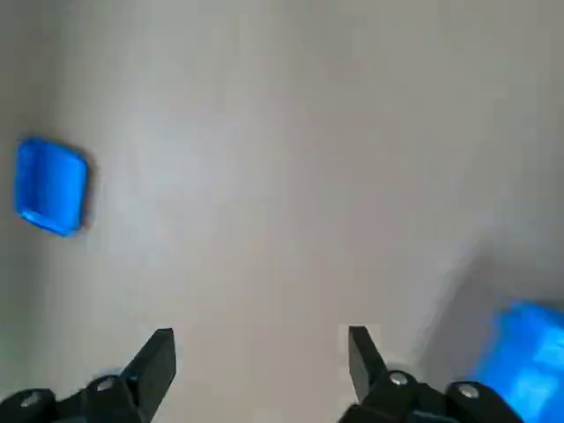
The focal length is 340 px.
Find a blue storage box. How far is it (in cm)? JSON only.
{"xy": [51, 172], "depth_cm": 40.0}
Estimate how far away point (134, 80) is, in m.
0.36
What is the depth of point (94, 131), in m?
0.39
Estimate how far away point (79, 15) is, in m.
0.36
